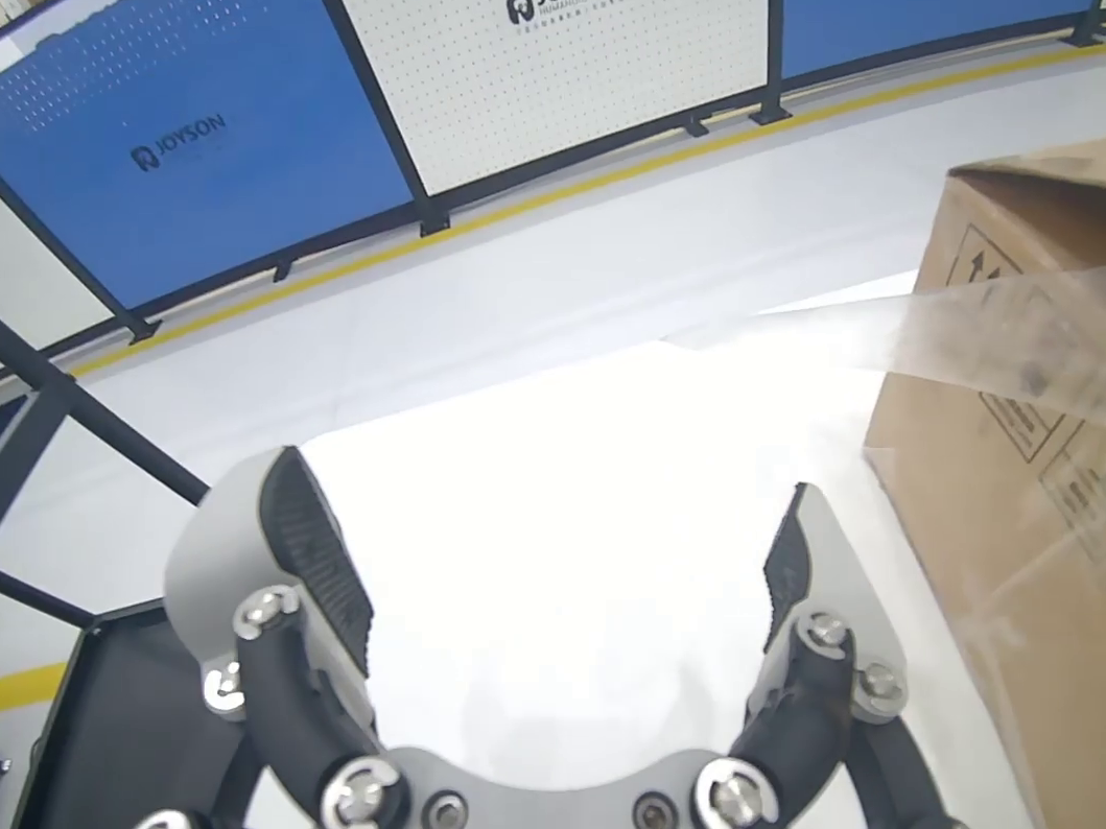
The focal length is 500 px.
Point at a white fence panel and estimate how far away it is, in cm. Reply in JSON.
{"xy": [567, 5], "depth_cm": 165.7}
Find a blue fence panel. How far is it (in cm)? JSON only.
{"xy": [177, 143], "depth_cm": 175.8}
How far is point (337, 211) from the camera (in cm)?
206.6
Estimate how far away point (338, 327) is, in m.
1.84
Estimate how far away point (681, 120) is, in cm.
199.7
